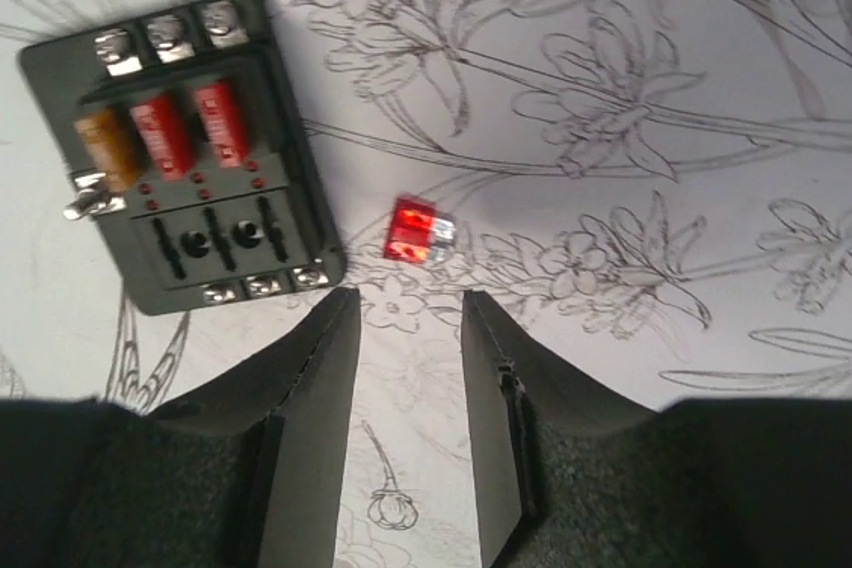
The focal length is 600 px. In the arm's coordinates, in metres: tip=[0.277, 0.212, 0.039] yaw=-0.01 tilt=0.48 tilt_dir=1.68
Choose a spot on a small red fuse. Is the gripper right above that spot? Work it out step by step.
Small red fuse: pixel (422, 234)
Spot straight below the gripper: (406, 252)
Error right in the picture ≈ 0.005 m
Error up in the picture ≈ 0.005 m
Picture right, in the arm's axes = (cos(yaw), sin(yaw)) = (cos(-0.01), sin(-0.01)) = (1.000, -0.010)
Picture up, in the arm's axes = (-sin(yaw), cos(yaw)) = (0.010, 1.000)
Move = error right * picture right + error up * picture up = 0.005 * (1.000, -0.010) + 0.005 * (0.010, 1.000) = (0.005, 0.005) m
Target = tip + move = (0.277, 0.212) + (0.005, 0.005) = (0.282, 0.217) m
Distance to move = sqrt(0.005^2 + 0.005^2) = 0.007 m
Lined up (within 0.02 m)? 0.007 < 0.02, so yes
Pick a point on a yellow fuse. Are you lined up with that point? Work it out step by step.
Yellow fuse: pixel (109, 145)
Spot straight below the gripper: (406, 252)
Error right in the picture ≈ -0.068 m
Error up in the picture ≈ 0.038 m
Picture right, in the arm's axes = (cos(yaw), sin(yaw)) = (cos(-0.01), sin(-0.01)) = (1.000, -0.010)
Picture up, in the arm's axes = (-sin(yaw), cos(yaw)) = (0.010, 1.000)
Move = error right * picture right + error up * picture up = -0.068 * (1.000, -0.010) + 0.038 * (0.010, 1.000) = (-0.068, 0.039) m
Target = tip + move = (0.277, 0.212) + (-0.068, 0.039) = (0.209, 0.251) m
Distance to move = sqrt((-0.068)^2 + 0.039^2) = 0.078 m
Lined up (within 0.02 m)? 0.078 >= 0.02, so no
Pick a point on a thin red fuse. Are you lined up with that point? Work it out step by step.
Thin red fuse: pixel (157, 118)
Spot straight below the gripper: (406, 252)
Error right in the picture ≈ -0.055 m
Error up in the picture ≈ 0.045 m
Picture right, in the arm's axes = (cos(yaw), sin(yaw)) = (cos(-0.01), sin(-0.01)) = (1.000, -0.010)
Picture up, in the arm's axes = (-sin(yaw), cos(yaw)) = (0.010, 1.000)
Move = error right * picture right + error up * picture up = -0.055 * (1.000, -0.010) + 0.045 * (0.010, 1.000) = (-0.055, 0.046) m
Target = tip + move = (0.277, 0.212) + (-0.055, 0.046) = (0.222, 0.258) m
Distance to move = sqrt((-0.055)^2 + 0.046^2) = 0.072 m
Lined up (within 0.02 m)? 0.072 >= 0.02, so no
